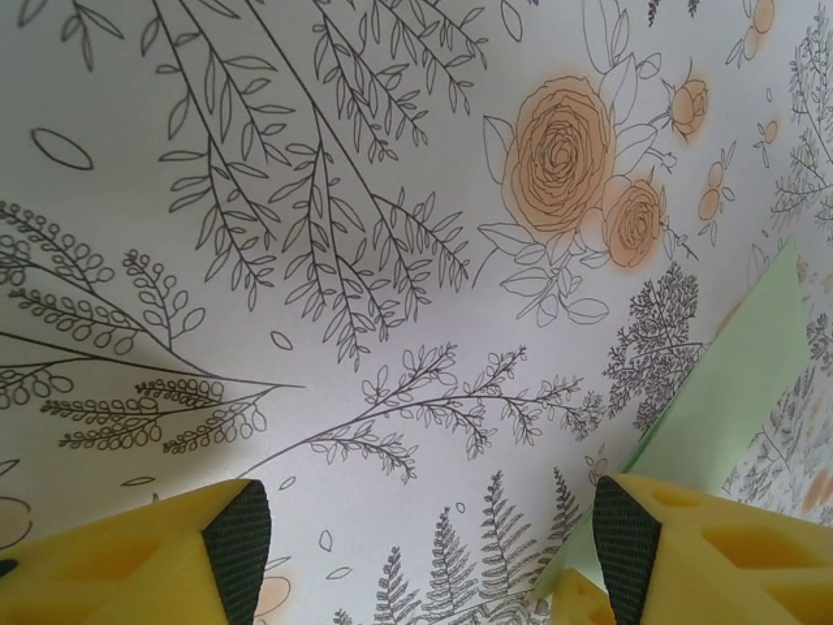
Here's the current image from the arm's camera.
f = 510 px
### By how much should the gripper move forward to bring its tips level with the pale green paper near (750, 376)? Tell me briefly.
About 5.5 inches, forward only.

